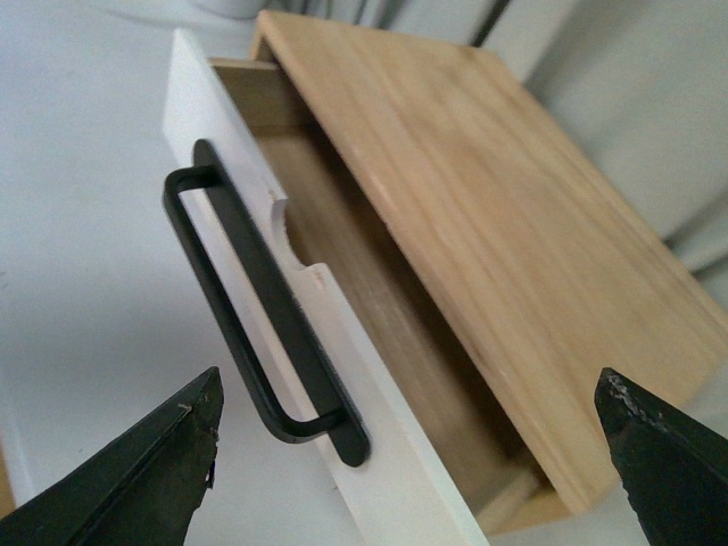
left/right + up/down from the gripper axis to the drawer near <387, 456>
right: 0.002 metres, down: 0.099 metres
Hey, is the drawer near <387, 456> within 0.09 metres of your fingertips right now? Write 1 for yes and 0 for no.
0
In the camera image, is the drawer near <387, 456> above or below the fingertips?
below
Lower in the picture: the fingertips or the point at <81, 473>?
the point at <81, 473>
